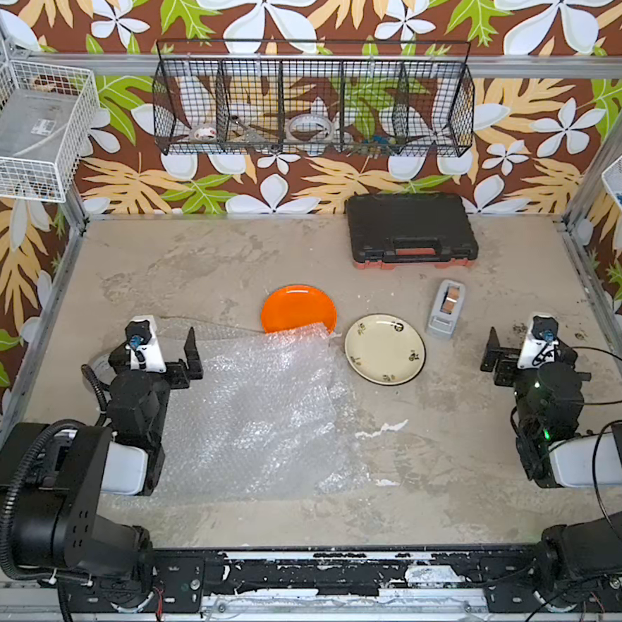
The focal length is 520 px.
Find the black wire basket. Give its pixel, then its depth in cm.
(222, 98), 98.2 cm
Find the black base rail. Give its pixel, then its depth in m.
(184, 583), 0.752 m
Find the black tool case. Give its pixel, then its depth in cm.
(386, 230), 117.6 cm
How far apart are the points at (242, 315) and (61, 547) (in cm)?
64.0
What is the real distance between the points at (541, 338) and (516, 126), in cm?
51.1
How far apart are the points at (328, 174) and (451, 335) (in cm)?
44.8
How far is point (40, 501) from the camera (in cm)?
45.5
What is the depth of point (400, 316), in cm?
103.1
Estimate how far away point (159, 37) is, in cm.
92.3
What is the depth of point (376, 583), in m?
0.76
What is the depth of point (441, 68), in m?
0.93
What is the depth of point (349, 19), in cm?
90.0
